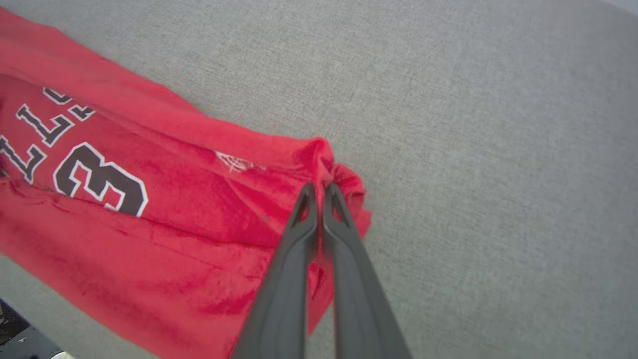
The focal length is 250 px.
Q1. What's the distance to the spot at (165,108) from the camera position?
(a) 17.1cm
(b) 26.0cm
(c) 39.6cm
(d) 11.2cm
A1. (a)

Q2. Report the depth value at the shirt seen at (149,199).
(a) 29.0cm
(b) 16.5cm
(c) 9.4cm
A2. (b)

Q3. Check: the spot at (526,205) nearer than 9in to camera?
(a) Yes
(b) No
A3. (a)

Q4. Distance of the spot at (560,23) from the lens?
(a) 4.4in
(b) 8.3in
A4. (b)

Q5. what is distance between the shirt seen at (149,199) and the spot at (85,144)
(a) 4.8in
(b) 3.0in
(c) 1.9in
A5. (b)

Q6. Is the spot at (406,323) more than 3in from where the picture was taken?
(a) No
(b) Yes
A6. (b)

